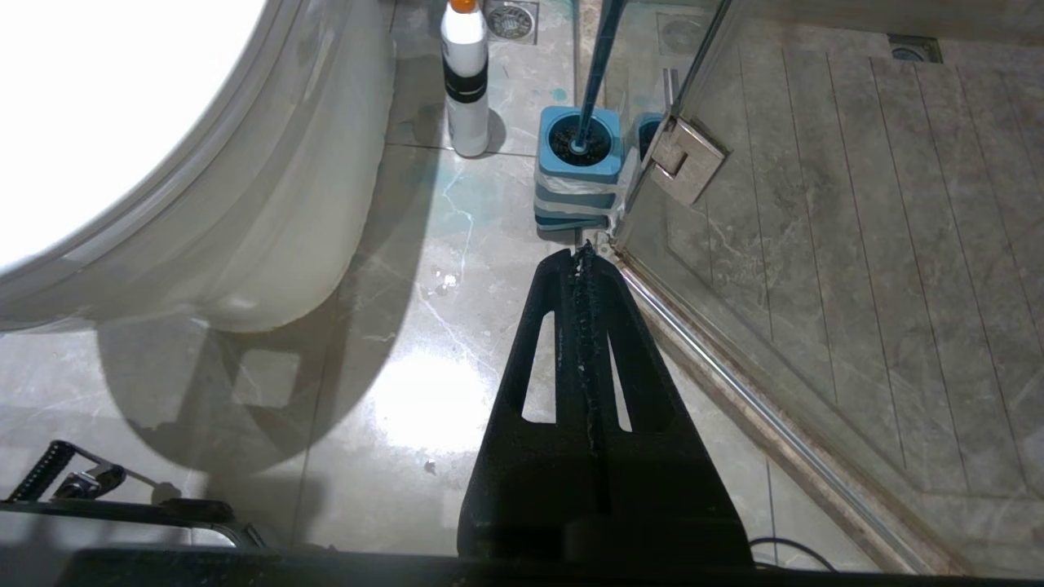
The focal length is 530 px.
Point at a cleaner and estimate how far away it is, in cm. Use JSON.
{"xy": [466, 54], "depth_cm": 63.1}
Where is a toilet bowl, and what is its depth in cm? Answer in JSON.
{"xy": [193, 112], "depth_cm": 32.0}
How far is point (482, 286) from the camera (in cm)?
74.8
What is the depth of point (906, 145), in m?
0.355
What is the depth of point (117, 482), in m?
0.531
